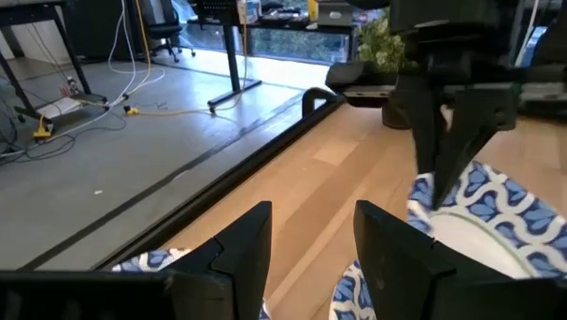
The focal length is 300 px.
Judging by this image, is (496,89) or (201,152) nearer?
(496,89)

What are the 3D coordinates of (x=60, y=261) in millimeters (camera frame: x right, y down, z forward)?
(-1060, 482, 1431)

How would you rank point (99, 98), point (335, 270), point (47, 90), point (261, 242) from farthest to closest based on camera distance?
point (47, 90) > point (99, 98) > point (335, 270) > point (261, 242)

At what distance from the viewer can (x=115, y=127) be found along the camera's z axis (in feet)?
8.675

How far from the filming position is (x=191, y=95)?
319.5 cm

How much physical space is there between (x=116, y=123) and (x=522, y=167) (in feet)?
9.697

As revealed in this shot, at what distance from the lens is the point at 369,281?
3.57 inches

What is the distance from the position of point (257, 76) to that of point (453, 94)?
3545 mm

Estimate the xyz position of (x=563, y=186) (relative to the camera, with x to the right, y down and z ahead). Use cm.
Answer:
(38.0, 3.6, 40.0)

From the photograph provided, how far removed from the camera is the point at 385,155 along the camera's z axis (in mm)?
488

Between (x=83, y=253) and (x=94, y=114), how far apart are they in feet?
6.154

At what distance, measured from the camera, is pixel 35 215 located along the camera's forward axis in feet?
5.650

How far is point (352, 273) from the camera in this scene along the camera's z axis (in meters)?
0.255

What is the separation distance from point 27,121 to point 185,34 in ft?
7.497

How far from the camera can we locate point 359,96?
0.261 m

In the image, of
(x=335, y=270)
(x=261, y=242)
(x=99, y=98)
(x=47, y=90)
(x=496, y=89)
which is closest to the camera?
(x=261, y=242)

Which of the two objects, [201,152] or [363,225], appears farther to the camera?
[201,152]

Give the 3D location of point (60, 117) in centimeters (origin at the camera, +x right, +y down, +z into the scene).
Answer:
(-211.8, -40.2, 287.1)

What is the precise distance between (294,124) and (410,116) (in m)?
0.364

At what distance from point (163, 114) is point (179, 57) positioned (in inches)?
78.57

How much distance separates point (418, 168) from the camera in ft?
0.681

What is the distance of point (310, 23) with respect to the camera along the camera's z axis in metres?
2.094
